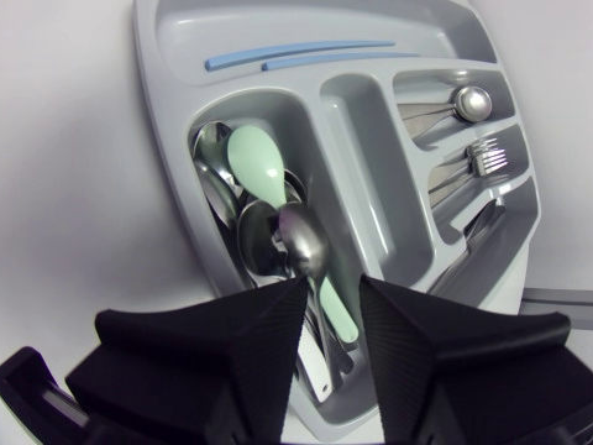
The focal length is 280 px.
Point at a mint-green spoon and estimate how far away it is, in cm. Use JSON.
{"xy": [262, 161], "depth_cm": 13.0}
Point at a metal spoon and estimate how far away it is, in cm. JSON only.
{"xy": [293, 241], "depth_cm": 13.2}
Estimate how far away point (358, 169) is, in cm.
17.9
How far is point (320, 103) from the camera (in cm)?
13.1
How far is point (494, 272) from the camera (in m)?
0.229
